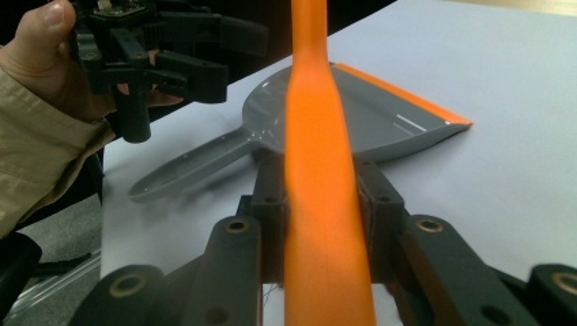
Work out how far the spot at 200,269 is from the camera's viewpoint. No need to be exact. 0.06 m
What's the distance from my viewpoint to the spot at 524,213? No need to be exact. 0.17 m
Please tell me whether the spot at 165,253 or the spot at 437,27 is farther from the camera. the spot at 437,27
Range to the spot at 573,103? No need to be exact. 0.22 m
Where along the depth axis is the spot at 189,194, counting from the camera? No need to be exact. 0.26 m
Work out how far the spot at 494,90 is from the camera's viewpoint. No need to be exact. 0.25 m
